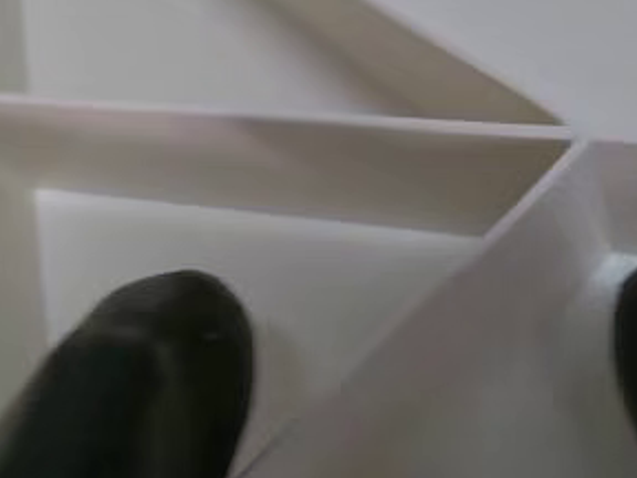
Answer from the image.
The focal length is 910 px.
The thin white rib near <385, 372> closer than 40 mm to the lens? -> no
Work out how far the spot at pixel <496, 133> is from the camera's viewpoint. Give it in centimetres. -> Close to 9.3 cm.
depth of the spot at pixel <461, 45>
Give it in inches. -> Around 4.6 in.
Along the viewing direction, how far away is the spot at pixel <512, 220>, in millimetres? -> About 92 mm from the camera.
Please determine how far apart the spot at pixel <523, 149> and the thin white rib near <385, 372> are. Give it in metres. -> Best guess: 0.028 m.
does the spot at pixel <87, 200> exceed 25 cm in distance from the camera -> no
